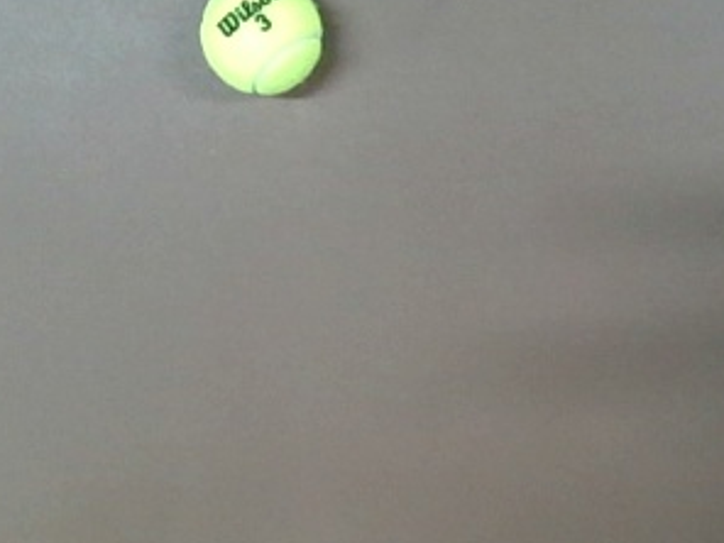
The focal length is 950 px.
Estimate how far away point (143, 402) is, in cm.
62.7
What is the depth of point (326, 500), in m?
0.640
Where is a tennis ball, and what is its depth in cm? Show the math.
Pixel: (260, 30)
Endpoints: (201, 33), (321, 33)
Size in pixels = 321 - 201 = 120 px
Physical size ~ 6.6 cm
Depth = focal length * physical size / size in pixels = 950 * 6.6 / 120 = 52.2 cm
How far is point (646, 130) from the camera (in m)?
0.586
